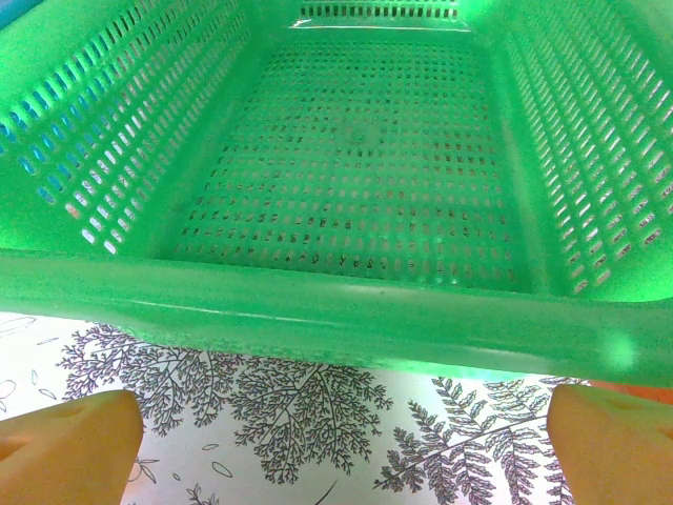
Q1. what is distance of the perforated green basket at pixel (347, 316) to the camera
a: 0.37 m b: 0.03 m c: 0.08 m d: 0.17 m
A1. c

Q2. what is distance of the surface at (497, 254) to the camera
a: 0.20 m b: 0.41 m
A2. a

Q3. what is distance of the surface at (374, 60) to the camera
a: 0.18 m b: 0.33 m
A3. b

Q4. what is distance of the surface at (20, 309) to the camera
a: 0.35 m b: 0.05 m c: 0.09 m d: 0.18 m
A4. c

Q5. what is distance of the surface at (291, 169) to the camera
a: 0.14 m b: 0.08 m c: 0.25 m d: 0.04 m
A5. c

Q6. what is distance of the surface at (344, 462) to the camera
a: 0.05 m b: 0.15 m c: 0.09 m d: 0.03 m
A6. b

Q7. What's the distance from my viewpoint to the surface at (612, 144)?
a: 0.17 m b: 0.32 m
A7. a

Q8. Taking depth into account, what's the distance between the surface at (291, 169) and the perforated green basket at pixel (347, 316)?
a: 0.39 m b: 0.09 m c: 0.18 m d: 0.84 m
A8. c

